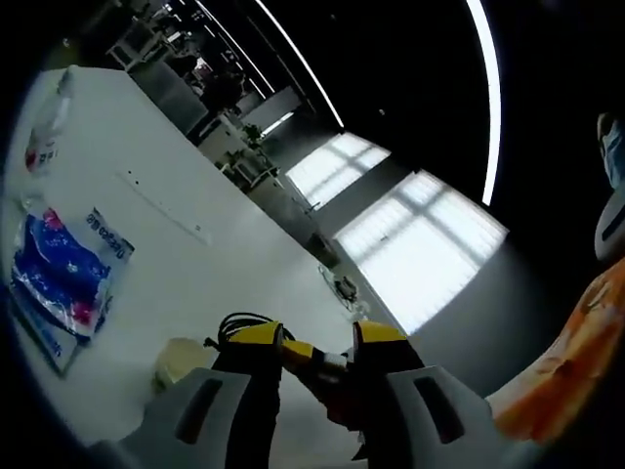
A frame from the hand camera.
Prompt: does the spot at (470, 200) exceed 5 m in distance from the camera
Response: no

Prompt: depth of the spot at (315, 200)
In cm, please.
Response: about 365 cm

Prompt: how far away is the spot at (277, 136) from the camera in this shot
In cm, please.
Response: about 539 cm

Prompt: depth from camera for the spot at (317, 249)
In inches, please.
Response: about 93 in

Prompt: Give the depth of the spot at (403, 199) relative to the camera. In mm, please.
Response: about 2804 mm

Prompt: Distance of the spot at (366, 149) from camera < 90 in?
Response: no

